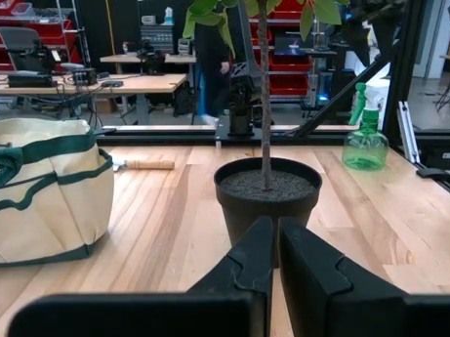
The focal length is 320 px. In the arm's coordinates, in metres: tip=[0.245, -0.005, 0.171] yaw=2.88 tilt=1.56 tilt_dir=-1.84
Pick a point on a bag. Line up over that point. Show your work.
Bag: pixel (24, 180)
Going straight down, the gripper lands: below the image
Offset right in the image ≈ -0.236 m
Offset up in the image ≈ 0.201 m
Image right, in the arm's axes = (cos(yaw), sin(yaw)) = (cos(2.88), sin(2.88)) = (-0.966, 0.259)
Image up, in the arm's axes = (-sin(yaw), cos(yaw)) = (-0.259, -0.966)
Move = offset right × image right + offset up × image up = -0.236 × (-0.966, 0.259) + 0.201 × (-0.259, -0.966) = (0.176, -0.255) m
Goal = tip + move = (0.245, -0.005) + (0.176, -0.255) = (0.421, -0.260) m
Length of the move = √(0.176² + (-0.255)²) = 0.310 m
Lined up before moving (within 0.02 m)? 0.310 ≥ 0.02, so no
